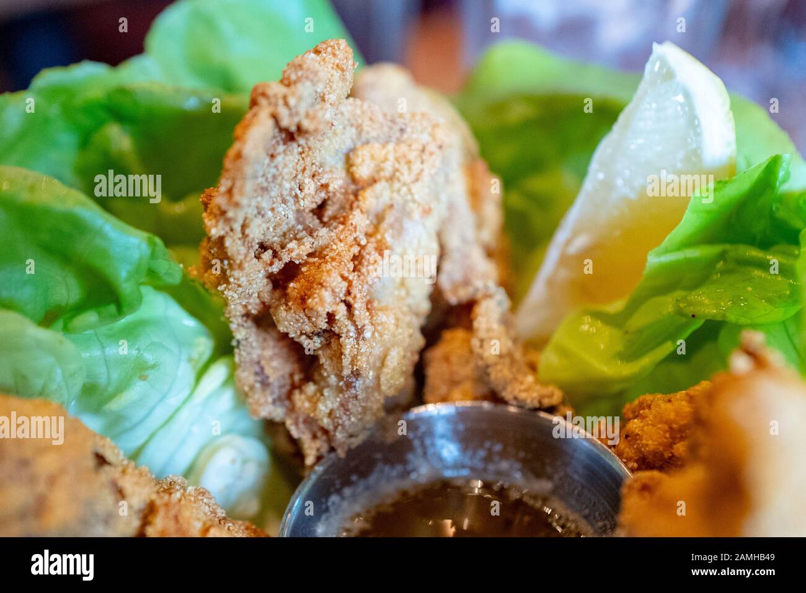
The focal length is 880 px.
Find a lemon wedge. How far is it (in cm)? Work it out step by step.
Pixel: (635, 188)
Endpoints: (536, 341), (710, 72)
Apparent size = √((710 − 536)² + (341 − 72)²) = 320 px
Physical size ≈ 6.3 cm
Depth = focal length × physical size ÷ apparent size = 880 × 6.3 ÷ 320 = 17.3 cm
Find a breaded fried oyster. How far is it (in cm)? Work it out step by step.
Pixel: (346, 253)
Endpoints: (308, 53), (376, 417)
Apparent size = √((376 − 308)² + (417 − 53)²) = 370 px
Physical size ≈ 6.3 cm
Depth = focal length × physical size ÷ apparent size = 880 × 6.3 ÷ 370 = 15.0 cm
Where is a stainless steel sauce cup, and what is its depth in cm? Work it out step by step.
Pixel: (459, 458)
Endpoints: (297, 489), (613, 455)
Apparent size = √((613 − 297)² + (489 − 455)²) = 318 px
Physical size ≈ 5.9 cm
Depth = focal length × physical size ÷ apparent size = 880 × 5.9 ÷ 318 = 16.3 cm
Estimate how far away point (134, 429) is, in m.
0.154
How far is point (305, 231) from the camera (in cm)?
14.6
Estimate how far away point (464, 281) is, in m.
0.175
